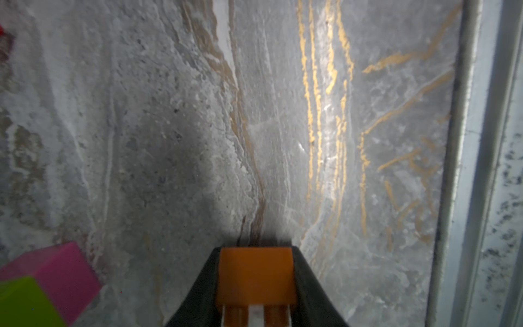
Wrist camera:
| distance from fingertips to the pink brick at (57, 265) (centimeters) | 8.9 |
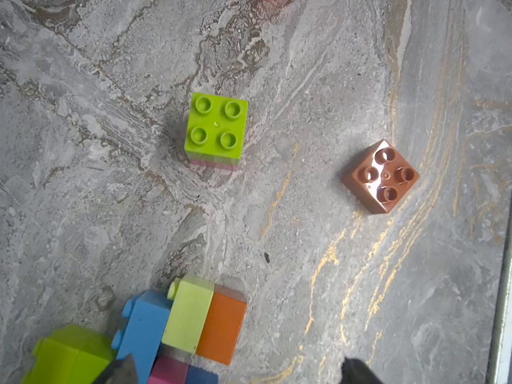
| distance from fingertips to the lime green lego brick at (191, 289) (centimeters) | 8.4 |
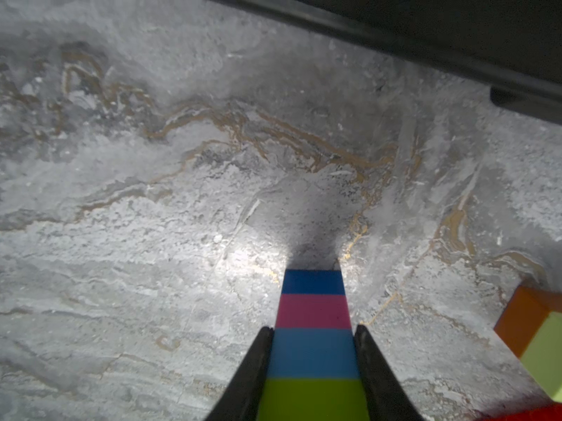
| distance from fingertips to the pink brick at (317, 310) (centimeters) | 1.2 |
